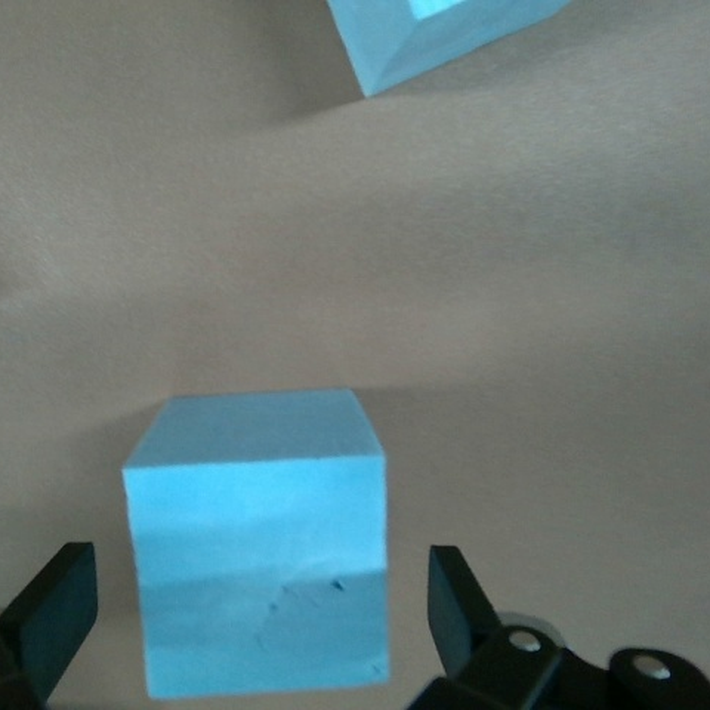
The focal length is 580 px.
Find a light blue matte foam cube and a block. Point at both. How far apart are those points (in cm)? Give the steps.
Light blue matte foam cube: at (255, 491), depth: about 13.1 cm
Block: at (397, 40), depth: about 12.3 cm
Difference in the image plane: about 10.4 cm
Depth difference = 13.1 - 12.3 = 0.8 cm
Straight-line distance = sqrt(difference in the image plane^2 + depth difference^2) = sqrt(10.4^2 + 0.8^2) = 10.4 cm
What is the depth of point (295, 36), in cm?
16.4
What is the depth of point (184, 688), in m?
0.138
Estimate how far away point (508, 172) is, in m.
0.173
